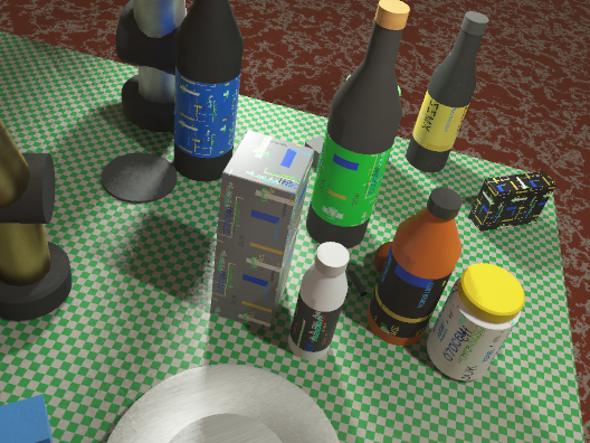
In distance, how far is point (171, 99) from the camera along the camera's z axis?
2.789ft

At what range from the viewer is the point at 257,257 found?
0.58 meters

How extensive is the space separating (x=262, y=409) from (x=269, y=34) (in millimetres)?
2175

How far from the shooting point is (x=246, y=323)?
0.66 meters

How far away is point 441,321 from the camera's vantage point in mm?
624

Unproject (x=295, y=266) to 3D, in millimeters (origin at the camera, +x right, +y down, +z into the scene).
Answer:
(1, 52, 725)

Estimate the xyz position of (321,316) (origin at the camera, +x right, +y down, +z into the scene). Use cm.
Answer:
(2.5, 8.8, 58.8)

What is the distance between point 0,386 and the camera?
58.0 cm

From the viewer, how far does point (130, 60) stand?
0.81 meters

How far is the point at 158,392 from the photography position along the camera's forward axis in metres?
0.58

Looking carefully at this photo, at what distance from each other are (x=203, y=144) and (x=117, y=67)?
0.29 metres

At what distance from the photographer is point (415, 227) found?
0.58 metres

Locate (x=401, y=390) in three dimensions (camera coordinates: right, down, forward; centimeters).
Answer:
(10.8, 17.0, 63.0)

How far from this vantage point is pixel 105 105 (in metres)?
0.89
